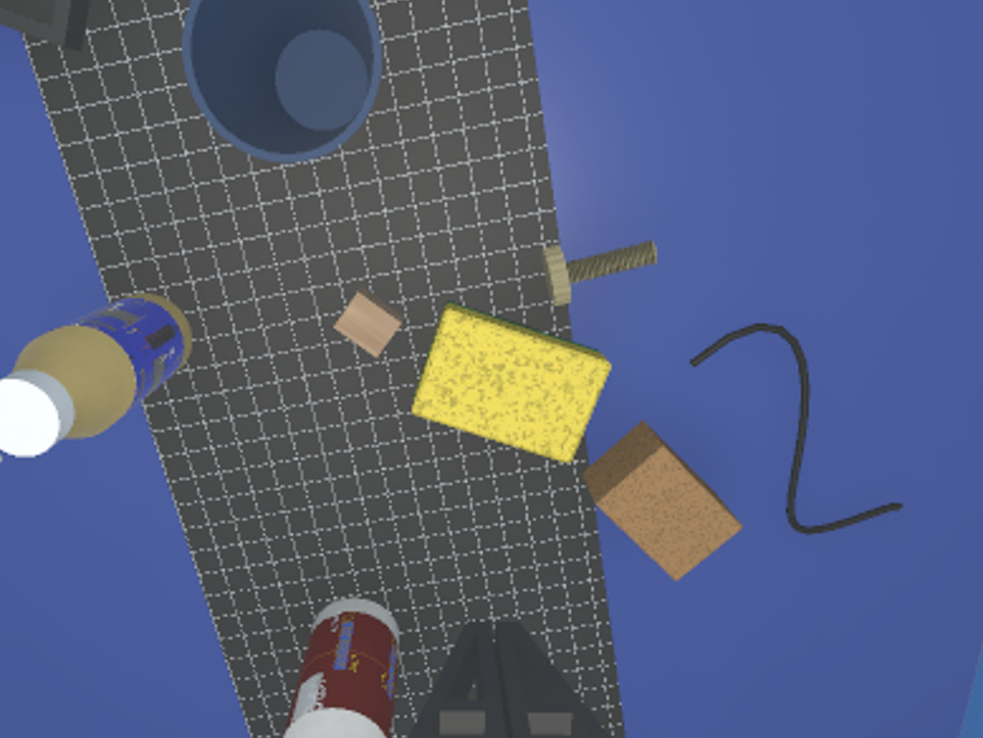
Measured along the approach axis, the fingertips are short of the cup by 302 mm.
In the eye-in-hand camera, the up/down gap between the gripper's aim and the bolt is 23 mm up.
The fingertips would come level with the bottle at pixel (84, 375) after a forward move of 193 mm.
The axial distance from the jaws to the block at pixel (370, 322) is 287 mm.
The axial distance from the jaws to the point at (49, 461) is 308 mm.
